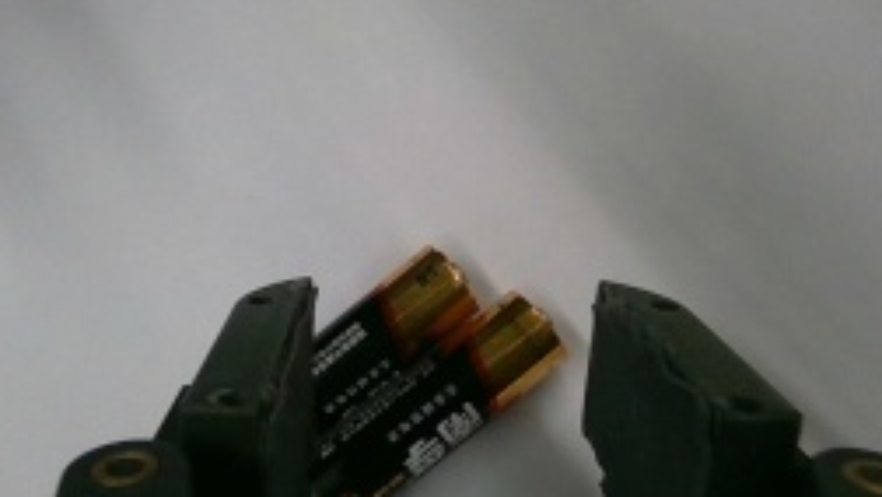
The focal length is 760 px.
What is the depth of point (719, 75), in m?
0.14
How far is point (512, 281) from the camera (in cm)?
13.4
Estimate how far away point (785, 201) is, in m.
0.13
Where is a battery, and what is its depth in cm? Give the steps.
Location: (407, 428)
Opposite edges: (394, 381), (450, 452)
Size in pixels = sqrt((450 - 394)^2 + (452 - 381)^2) = 90 px
True size ≈ 1.4 cm
Distance from the camera = focal length * true size / size in pixels = 760 * 1.4 / 90 = 11.8 cm
